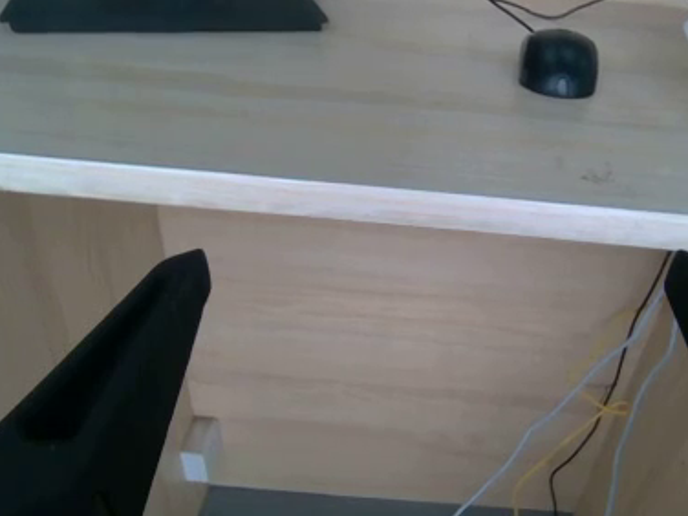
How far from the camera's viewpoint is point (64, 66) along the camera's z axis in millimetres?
385

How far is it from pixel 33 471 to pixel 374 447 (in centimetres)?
101.1

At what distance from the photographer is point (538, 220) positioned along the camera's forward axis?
26.1 cm

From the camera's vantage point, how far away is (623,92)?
15.09 inches

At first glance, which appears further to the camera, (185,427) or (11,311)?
(185,427)

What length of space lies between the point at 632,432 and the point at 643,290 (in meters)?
0.231

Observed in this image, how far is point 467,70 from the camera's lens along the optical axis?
41.2 cm

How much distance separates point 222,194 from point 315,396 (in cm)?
74.0

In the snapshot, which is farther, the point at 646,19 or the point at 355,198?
the point at 646,19

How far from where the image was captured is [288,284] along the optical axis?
2.765 feet

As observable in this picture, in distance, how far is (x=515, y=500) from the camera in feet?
3.466

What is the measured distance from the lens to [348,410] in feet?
3.238

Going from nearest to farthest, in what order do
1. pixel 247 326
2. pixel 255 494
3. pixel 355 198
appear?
pixel 355 198, pixel 247 326, pixel 255 494

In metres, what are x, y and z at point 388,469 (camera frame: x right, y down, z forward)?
(0.082, 0.385, 1.068)

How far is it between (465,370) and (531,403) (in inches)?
5.09

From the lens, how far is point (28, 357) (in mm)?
559

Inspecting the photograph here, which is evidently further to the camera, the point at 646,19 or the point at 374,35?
the point at 646,19

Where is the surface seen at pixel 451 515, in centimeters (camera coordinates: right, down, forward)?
(19.6, 47.1, 106.0)

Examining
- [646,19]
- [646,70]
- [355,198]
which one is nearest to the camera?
[355,198]

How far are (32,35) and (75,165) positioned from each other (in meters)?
0.204

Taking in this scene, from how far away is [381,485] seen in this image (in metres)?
1.102

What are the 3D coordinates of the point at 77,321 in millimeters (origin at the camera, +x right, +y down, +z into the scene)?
(-268, 66, 633)

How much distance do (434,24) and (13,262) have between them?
40.5 cm
